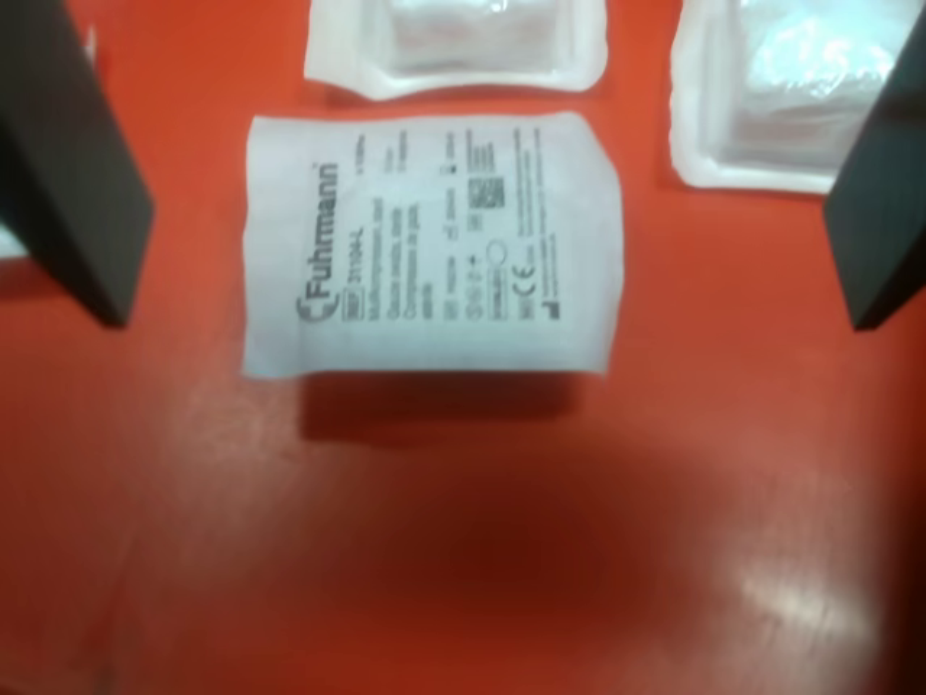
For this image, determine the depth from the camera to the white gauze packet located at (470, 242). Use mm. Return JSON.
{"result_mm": 200}
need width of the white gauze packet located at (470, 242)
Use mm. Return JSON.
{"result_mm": 87}
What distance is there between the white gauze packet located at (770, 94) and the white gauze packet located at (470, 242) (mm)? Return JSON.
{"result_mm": 85}
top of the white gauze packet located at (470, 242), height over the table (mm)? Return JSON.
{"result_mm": 31}
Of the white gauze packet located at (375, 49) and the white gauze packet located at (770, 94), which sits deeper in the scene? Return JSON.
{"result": "white gauze packet located at (375, 49)"}
